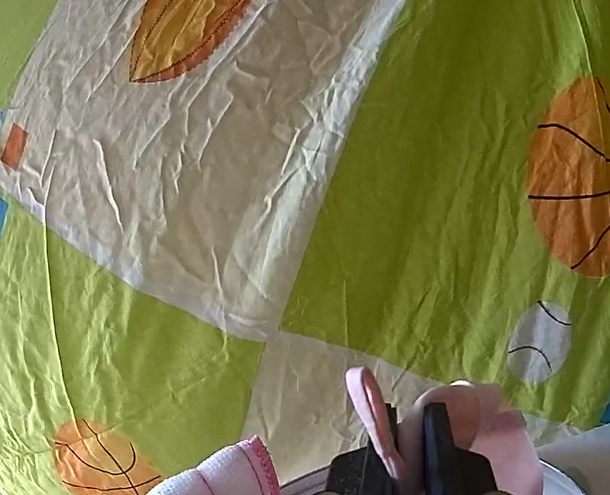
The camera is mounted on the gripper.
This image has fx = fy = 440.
What is the depth value of the point at 209,225, in centimeters?
Answer:
34.5 centimetres.
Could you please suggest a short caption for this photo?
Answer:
Gripper over a colourful patterned fabric
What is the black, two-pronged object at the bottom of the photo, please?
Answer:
A gripper
Estimate the distance that separates the point at 145,476 and the white cloth at 214,491. Answer in centimeters.
Answer:
30.9 centimetres.
Depth reading at the white cloth at 214,491, in centimeters?
Answer:
15.7 centimetres.
How far is the point at 270,34 from me, looking through this camera, in centimeters?
Answer:
32.4 centimetres.
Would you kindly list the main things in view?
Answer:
A wrinkled sheet with printed balls, a black gripper, a pink strip of material and a white cloth with a pink edge are in view.
